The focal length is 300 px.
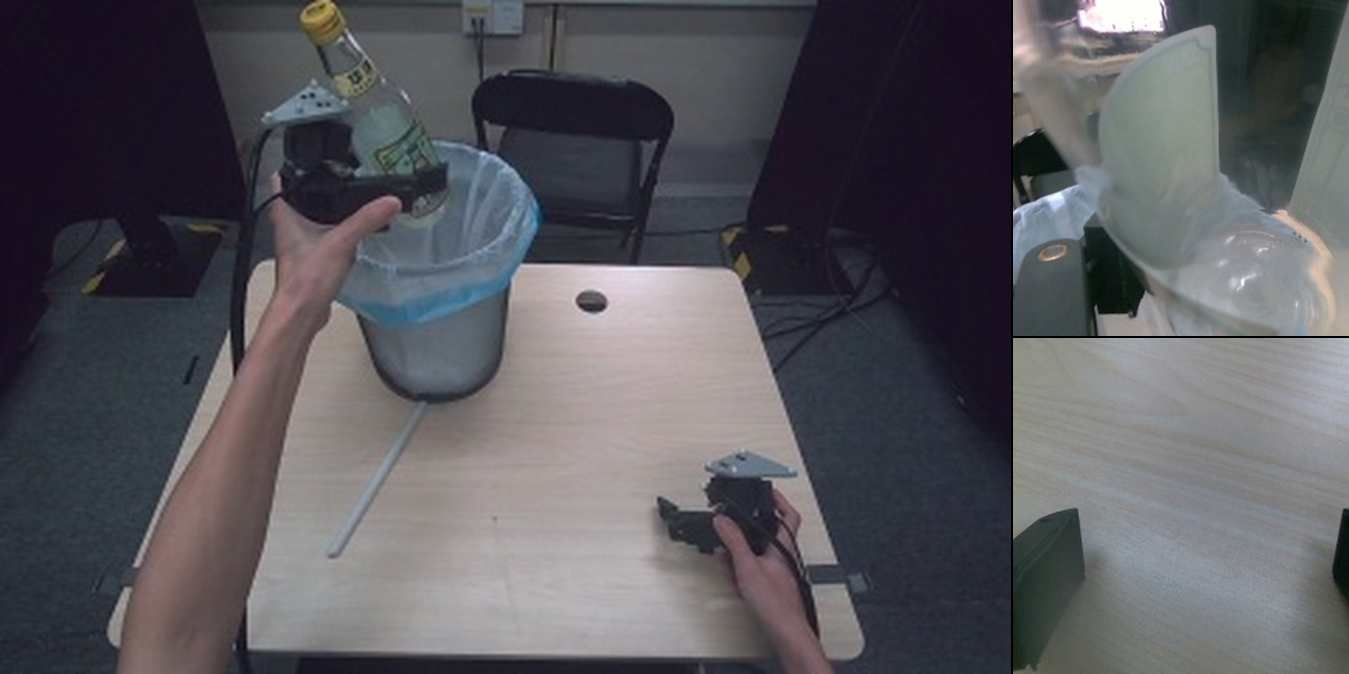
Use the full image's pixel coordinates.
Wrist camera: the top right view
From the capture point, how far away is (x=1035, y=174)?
876mm

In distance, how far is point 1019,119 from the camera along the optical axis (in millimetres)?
1361

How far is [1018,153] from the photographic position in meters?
0.808

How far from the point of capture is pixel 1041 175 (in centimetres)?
88.6

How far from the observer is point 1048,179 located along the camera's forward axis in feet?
2.911
